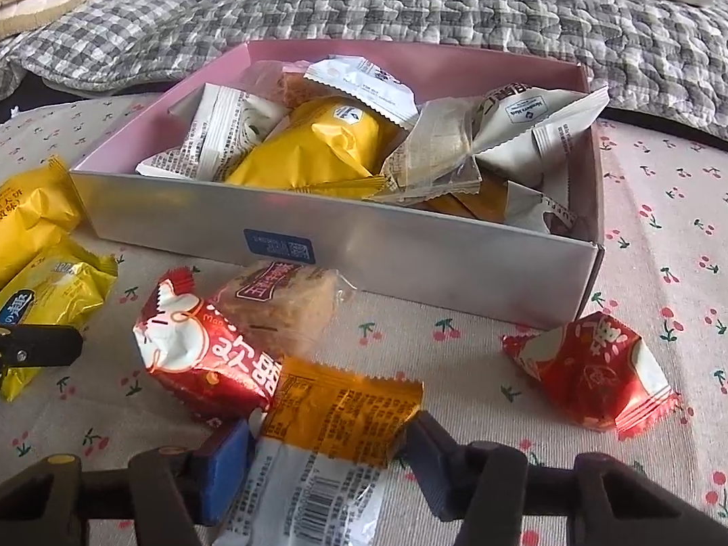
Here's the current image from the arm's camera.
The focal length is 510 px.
> What gripper opening do I need for the red pack at column 210, row 356?
Roughly 28 mm
> What's the overall length of the red pack at column 210, row 356?
Roughly 47 mm
> Which of the biscuit and the orange pack at column 323, row 447 is the camera farther from?
The biscuit
